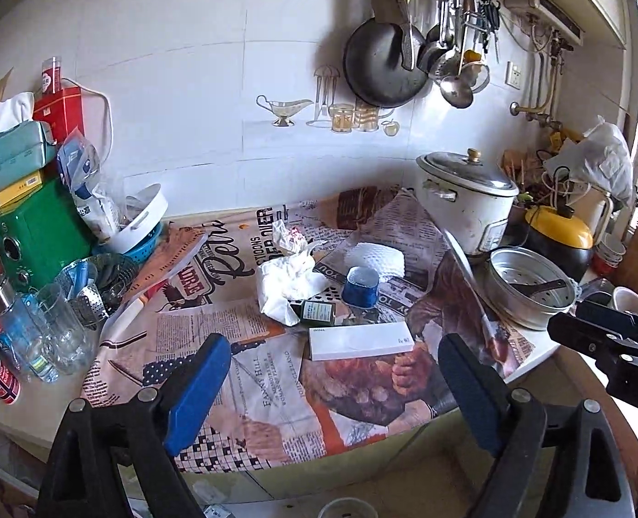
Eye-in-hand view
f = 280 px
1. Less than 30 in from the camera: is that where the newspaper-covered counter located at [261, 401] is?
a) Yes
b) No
a
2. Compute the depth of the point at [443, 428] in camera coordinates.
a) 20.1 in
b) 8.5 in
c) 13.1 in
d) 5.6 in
a
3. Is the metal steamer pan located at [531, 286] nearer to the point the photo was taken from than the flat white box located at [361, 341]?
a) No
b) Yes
a
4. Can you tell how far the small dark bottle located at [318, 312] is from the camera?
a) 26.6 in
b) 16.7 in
b
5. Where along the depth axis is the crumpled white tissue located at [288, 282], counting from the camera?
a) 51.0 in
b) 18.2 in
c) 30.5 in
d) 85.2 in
b
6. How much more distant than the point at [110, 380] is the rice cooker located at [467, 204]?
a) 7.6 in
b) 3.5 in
a
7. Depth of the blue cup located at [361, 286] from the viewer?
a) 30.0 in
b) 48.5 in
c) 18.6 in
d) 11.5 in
c
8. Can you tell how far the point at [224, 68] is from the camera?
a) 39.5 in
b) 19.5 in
b
